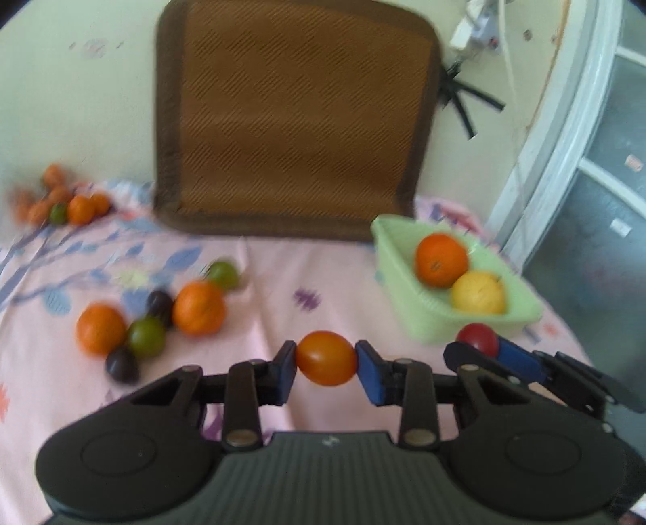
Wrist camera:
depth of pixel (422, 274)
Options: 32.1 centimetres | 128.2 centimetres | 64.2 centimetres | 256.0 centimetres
32.1 centimetres
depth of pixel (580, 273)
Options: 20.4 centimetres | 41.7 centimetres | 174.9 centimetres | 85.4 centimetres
41.7 centimetres
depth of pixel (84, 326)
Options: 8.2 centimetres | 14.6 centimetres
14.6 centimetres
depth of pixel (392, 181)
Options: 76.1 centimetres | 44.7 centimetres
44.7 centimetres
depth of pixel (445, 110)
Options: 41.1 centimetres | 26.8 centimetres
41.1 centimetres
